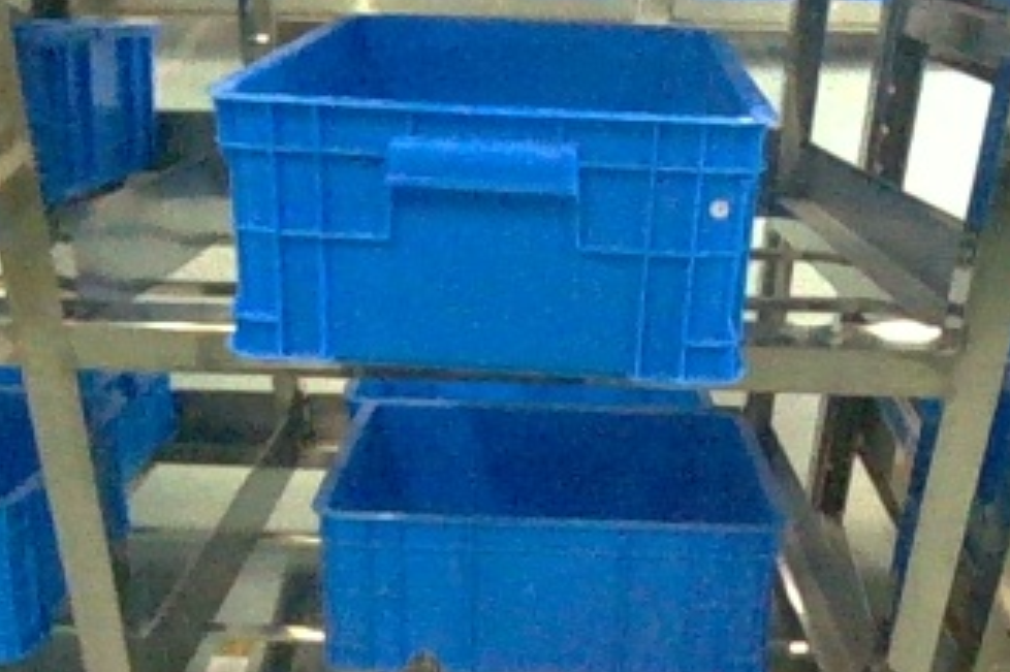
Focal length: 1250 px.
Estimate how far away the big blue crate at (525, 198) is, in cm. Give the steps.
Physical span: about 29.7 cm
Opposite edges: (235, 183), (751, 210)
Apparent span = sqrt((751 - 235)^2 + (210 - 183)^2) = 517 px
Depth = focal length * physical span / apparent span = 1250 * 29.7 / 517 = 71.8 cm
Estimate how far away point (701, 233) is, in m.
0.711
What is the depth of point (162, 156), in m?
1.547
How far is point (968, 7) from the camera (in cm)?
118.5
